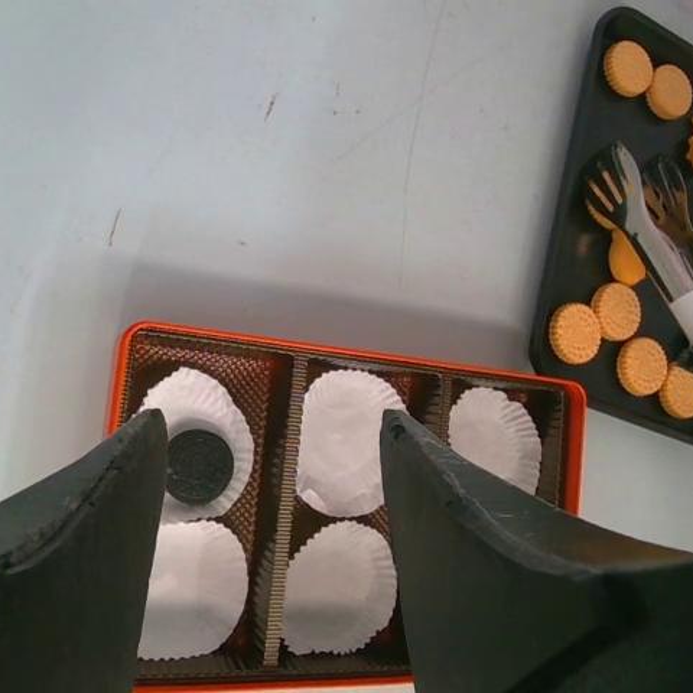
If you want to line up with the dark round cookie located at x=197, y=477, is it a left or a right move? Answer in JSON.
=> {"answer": "left"}
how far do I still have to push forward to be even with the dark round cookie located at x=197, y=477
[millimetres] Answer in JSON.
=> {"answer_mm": 102}
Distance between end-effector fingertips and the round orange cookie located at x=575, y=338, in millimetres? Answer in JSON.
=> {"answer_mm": 417}
